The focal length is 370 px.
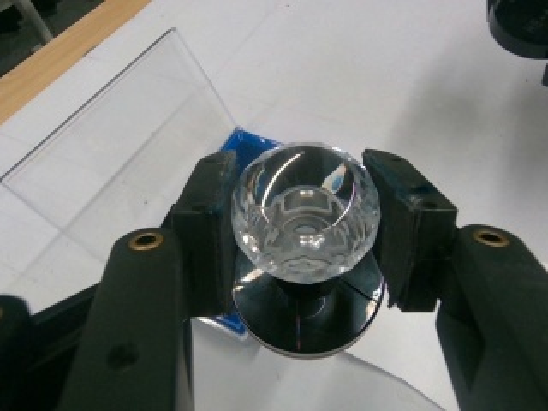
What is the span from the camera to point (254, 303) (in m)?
0.110

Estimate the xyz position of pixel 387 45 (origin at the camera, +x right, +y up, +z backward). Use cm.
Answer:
(11.0, 15.5, -35.6)

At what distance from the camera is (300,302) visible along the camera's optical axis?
0.356 feet

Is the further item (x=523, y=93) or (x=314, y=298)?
(x=523, y=93)

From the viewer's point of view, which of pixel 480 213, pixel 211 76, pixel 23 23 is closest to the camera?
pixel 480 213

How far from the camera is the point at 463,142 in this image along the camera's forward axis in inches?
10.99

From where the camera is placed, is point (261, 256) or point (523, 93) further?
point (523, 93)

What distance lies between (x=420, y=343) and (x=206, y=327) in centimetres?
12.1

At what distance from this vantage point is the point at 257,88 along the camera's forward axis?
0.339 meters

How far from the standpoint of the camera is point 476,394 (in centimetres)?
6.4

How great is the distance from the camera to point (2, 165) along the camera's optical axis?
1.032ft

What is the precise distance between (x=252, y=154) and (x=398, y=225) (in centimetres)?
19.9

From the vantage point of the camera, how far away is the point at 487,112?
0.295 metres

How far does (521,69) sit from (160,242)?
1.195 feet

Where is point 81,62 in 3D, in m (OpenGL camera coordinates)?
(-0.200, 0.149, -0.388)

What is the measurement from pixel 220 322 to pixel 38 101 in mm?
296

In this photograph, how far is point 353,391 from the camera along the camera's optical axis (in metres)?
0.193

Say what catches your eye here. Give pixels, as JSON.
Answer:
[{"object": "faceted clear glass knob", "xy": [307, 209]}]
